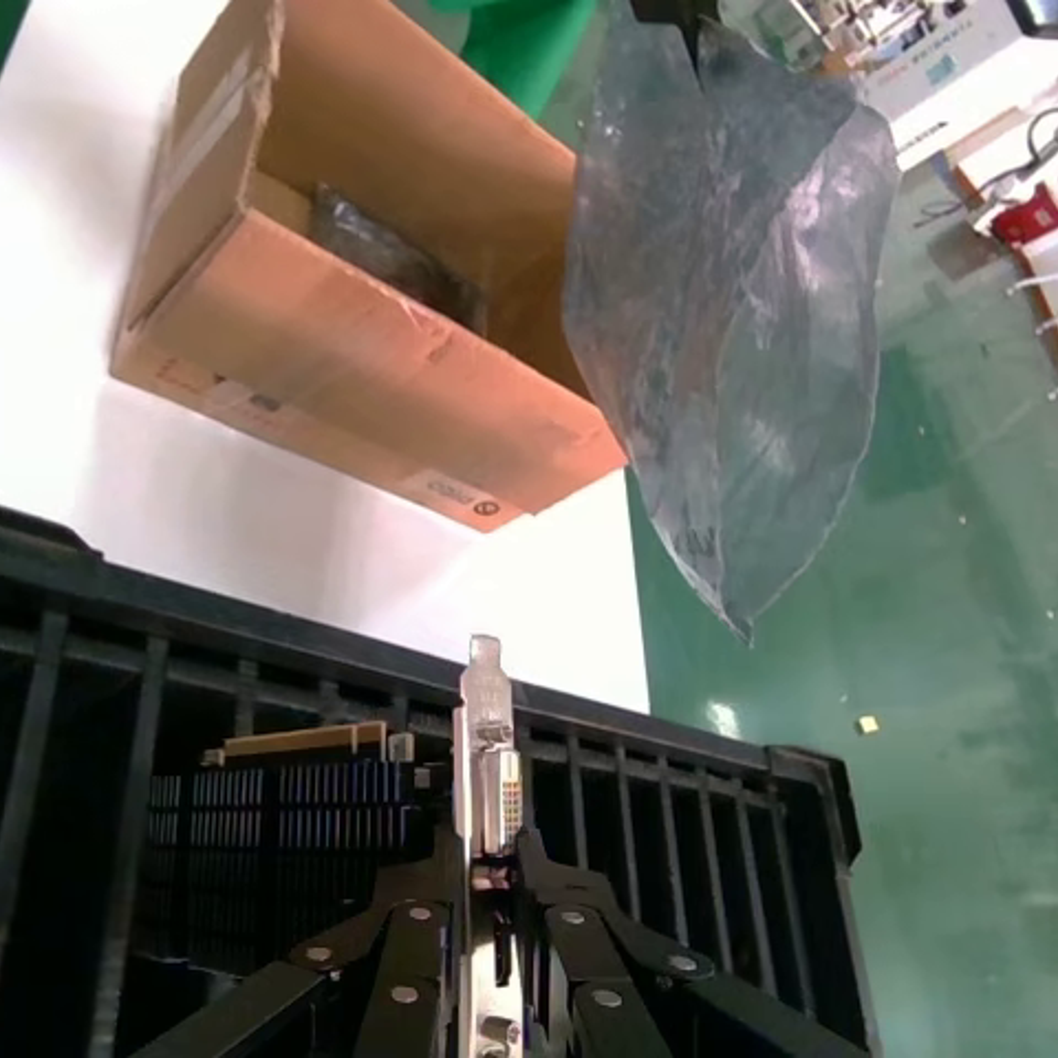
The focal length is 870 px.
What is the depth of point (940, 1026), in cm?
231.1
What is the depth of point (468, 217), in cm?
70.3
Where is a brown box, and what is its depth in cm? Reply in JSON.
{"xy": [252, 329], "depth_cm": 47.5}
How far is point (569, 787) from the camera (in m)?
0.44
